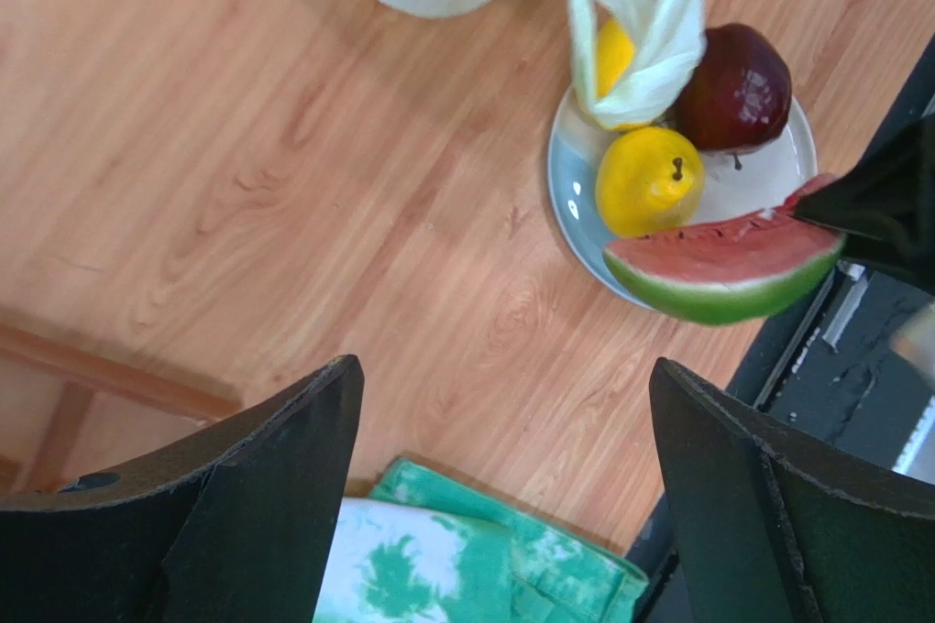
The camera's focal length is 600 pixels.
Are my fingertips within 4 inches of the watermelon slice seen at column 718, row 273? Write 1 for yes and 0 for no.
0
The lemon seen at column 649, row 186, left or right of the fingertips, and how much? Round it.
right by 3 inches
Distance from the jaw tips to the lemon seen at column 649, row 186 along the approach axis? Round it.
8 inches
